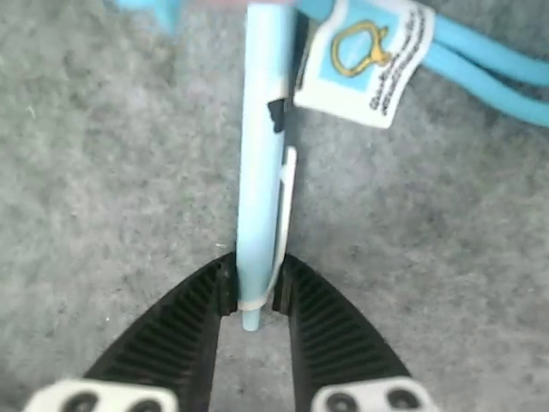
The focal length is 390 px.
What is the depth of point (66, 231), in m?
0.12
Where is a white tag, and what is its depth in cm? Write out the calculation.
Position in the image: (366, 51)
Opposite edges: (312, 41), (415, 70)
Span in the image = √((415 − 312)² + (70 − 41)²) = 107 px
True span ≈ 2.7 cm
Depth = focal length × true span ÷ span in the image = 390 × 2.7 ÷ 107 = 9.8 cm
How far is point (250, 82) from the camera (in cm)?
8.9
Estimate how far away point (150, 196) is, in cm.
11.3
